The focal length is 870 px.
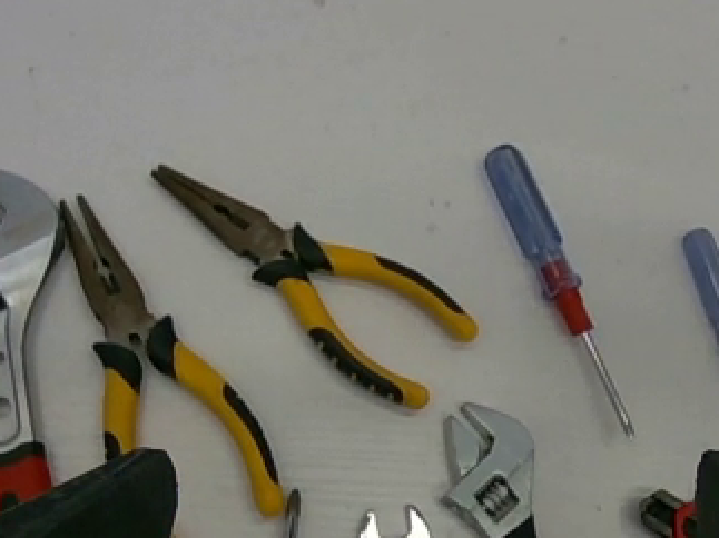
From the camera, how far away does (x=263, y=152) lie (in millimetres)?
430

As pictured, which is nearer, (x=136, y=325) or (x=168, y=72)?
(x=136, y=325)

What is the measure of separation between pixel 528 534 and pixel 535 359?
0.086 m

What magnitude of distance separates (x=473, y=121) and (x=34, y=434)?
25.4 centimetres

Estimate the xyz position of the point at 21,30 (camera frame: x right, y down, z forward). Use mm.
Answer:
(-154, -109, 437)

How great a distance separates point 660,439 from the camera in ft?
1.314

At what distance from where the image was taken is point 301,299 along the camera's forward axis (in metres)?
0.392

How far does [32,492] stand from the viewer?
34.3 centimetres

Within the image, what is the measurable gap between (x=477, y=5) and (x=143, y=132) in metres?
0.190

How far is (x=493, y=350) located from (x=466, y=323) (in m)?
0.021

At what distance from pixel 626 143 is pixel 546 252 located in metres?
0.091

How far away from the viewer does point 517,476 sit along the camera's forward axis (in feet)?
1.228

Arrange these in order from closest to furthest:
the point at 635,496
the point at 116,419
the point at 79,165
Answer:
the point at 116,419
the point at 635,496
the point at 79,165

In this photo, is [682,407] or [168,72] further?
[168,72]

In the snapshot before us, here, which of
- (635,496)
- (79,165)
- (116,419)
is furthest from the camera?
(79,165)

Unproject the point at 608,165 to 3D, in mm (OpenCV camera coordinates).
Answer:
(132, -55, 456)

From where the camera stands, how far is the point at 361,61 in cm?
45.8

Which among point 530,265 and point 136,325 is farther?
point 530,265

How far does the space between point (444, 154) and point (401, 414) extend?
13.7cm

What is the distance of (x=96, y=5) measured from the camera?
1.469 feet

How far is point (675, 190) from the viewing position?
45.7 cm

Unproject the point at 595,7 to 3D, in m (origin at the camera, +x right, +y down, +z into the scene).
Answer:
(0.134, -0.147, 0.496)

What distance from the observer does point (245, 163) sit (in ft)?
1.398
